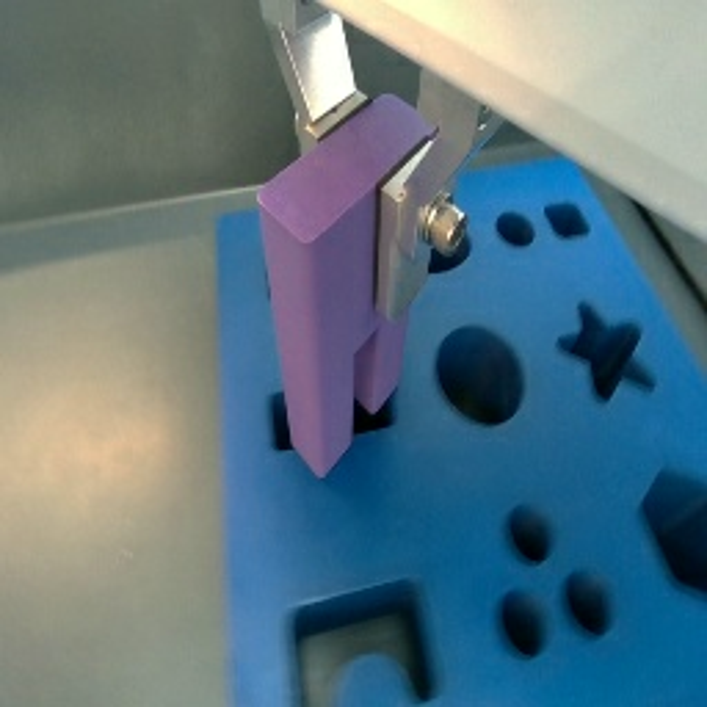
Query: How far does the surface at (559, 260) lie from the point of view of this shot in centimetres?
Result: 23.9 cm.
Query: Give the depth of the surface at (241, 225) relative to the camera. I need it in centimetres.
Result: 25.1 cm.
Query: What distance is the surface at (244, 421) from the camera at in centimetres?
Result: 19.5 cm.
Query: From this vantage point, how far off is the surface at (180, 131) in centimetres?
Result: 31.3 cm.
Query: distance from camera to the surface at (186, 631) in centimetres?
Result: 20.3 cm.
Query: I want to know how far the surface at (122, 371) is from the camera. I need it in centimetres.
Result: 26.6 cm.
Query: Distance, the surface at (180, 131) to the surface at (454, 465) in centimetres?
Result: 26.3 cm.
